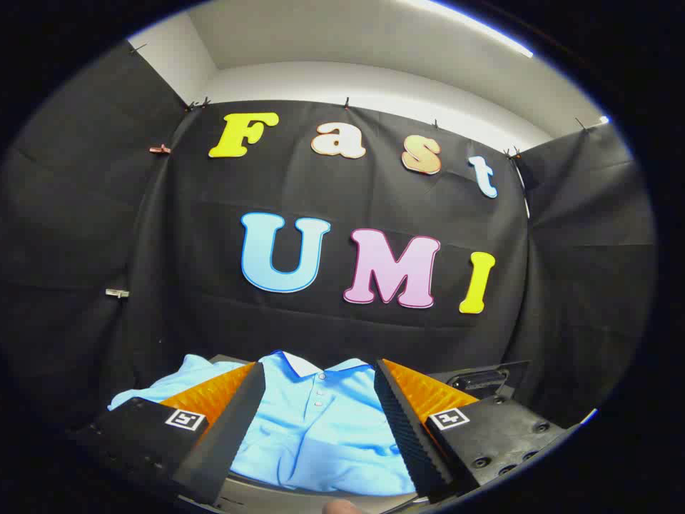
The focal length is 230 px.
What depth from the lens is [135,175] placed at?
0.623m

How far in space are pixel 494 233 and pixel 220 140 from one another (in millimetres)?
1413

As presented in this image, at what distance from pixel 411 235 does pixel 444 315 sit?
1.351 ft

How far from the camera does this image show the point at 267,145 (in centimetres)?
87.7

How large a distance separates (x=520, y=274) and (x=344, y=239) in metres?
0.999

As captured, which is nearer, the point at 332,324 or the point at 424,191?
the point at 332,324

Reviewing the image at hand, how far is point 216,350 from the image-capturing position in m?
0.745

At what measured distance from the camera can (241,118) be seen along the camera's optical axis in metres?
0.872

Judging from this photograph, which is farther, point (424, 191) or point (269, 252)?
point (424, 191)

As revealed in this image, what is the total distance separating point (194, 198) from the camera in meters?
0.799

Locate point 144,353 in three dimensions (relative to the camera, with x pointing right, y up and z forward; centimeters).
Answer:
(-83.6, -46.9, 64.2)

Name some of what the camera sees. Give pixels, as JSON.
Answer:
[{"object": "recessed handle", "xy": [484, 378]}, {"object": "light blue polo shirt", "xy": [316, 435]}, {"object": "white-edged collar", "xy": [302, 364]}]

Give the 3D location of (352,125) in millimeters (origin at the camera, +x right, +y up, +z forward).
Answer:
(65, 723, 955)

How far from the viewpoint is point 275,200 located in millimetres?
853

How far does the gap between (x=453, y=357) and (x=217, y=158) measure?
1469 mm

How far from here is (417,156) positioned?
987mm

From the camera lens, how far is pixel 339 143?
0.934 meters
